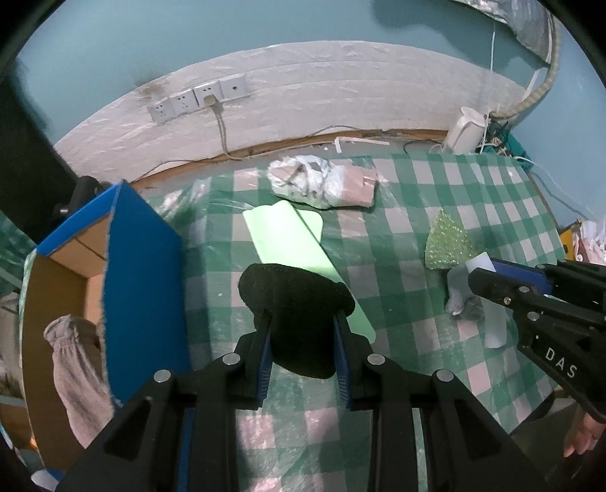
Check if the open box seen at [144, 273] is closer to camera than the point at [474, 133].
Yes.

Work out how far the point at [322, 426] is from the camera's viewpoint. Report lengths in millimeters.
171 millimeters.

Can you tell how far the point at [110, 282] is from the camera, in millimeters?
118 millimeters.

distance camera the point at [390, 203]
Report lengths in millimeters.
268 millimeters.

